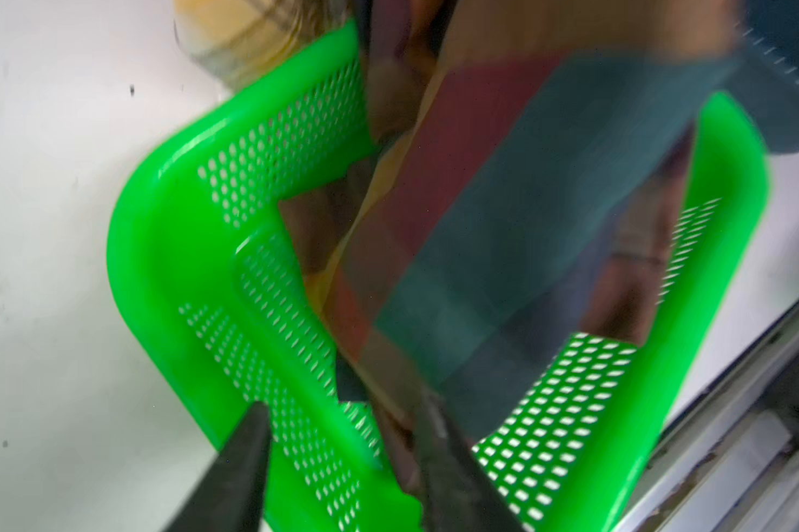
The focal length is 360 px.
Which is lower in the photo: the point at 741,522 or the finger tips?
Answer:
the point at 741,522
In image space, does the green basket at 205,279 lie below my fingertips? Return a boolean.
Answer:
false
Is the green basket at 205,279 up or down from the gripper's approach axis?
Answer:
down
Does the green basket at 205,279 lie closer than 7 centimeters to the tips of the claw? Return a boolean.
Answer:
false
